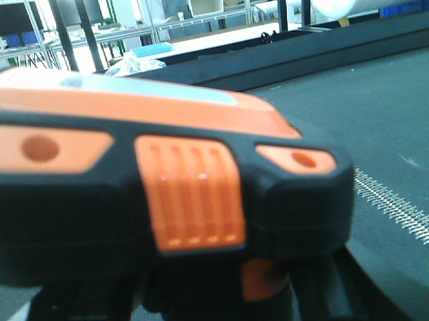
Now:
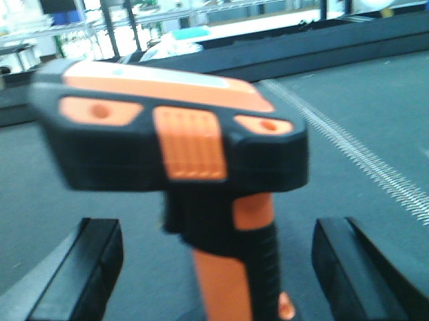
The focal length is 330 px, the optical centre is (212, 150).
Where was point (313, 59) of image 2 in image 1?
[280, 70]
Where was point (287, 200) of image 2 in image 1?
hidden
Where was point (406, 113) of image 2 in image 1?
[381, 120]
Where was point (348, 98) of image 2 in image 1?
[320, 108]
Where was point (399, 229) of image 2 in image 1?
[398, 251]
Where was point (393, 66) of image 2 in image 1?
[359, 73]
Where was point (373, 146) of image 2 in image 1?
[354, 157]
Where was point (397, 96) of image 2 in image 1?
[368, 103]
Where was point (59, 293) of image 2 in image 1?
out of view
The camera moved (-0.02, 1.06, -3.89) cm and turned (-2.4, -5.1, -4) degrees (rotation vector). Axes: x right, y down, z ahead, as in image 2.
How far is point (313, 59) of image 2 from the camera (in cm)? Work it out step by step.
Match in image 1: (280, 70)
Lens distortion: small
With the camera's turn undone = (280, 70) rotated by (2.4, 5.1, 4) degrees = (318, 59)
Parallax in x = 318 - 313 = 5 px, too small to triangulate
Depth by eye ≈ 75.7 cm
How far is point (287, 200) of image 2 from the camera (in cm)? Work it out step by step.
Match in image 1: hidden, so can't triangulate
Depth by eye ≈ 34.2 cm
